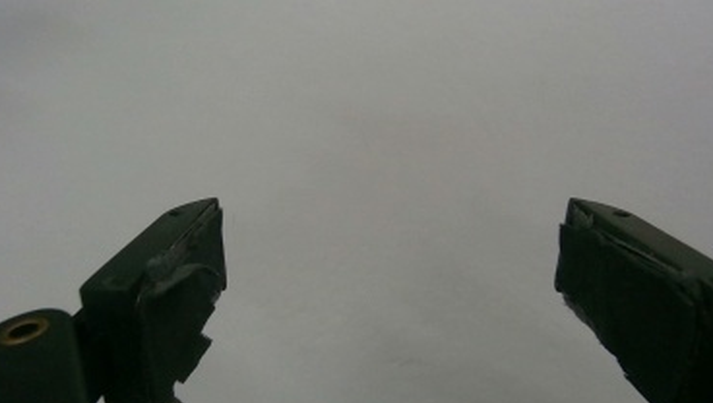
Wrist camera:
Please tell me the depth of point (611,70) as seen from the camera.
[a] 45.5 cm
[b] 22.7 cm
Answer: [b]
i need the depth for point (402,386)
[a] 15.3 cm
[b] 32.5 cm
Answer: [a]
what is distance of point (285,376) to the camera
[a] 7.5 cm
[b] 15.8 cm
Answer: [b]
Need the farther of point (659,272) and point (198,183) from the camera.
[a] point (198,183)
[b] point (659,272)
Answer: [a]
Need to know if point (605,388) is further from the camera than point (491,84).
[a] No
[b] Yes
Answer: [a]
